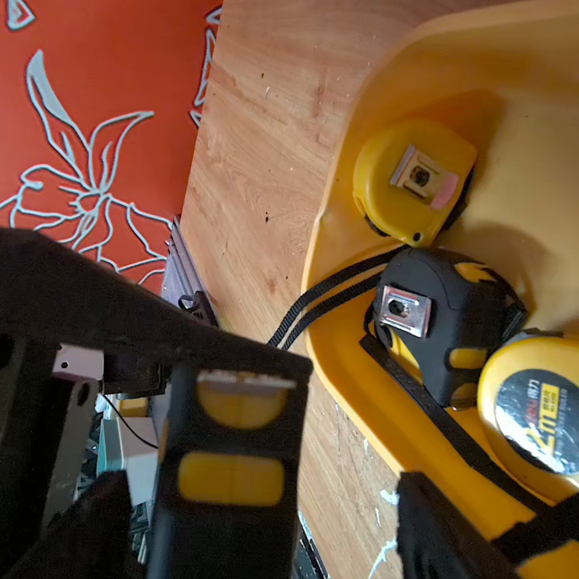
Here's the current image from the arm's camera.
The gap between the jaw tips and the dark round tape measure located at (548,417) is about 11.4 centimeters.
